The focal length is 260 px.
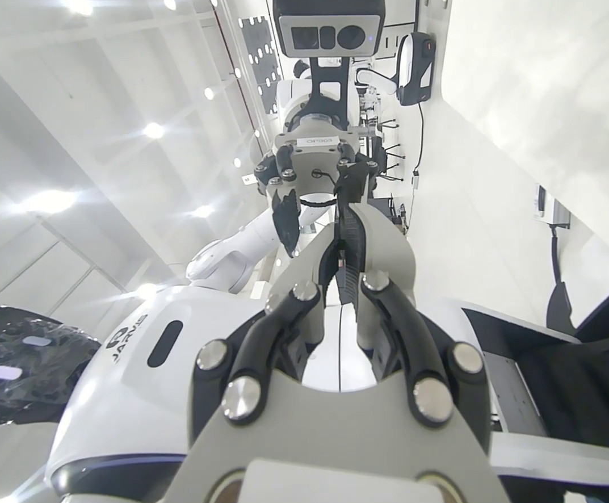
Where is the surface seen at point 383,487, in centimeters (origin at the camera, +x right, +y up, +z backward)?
(1.5, -4.3, -5.1)

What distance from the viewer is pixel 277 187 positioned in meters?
0.203

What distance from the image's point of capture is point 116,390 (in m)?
0.408

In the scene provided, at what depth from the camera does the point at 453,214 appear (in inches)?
83.93

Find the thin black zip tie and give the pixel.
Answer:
(316, 204)

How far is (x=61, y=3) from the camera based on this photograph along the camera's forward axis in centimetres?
369.8

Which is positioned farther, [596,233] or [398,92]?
[398,92]

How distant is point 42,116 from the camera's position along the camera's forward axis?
378.3cm

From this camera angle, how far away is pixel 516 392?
51.2 centimetres

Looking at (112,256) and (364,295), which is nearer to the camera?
(364,295)

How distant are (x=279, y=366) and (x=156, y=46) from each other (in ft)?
22.136

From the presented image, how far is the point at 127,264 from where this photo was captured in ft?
16.838

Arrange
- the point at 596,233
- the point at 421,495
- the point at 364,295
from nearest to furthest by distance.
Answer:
1. the point at 421,495
2. the point at 364,295
3. the point at 596,233

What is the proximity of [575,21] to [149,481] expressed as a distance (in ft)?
2.367

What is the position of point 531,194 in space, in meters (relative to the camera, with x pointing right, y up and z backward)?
(1.147, 0.283, -1.094)

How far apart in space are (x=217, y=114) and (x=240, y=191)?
1896mm

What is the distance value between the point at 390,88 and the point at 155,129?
442.3 cm

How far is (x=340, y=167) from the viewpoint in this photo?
18.9 centimetres
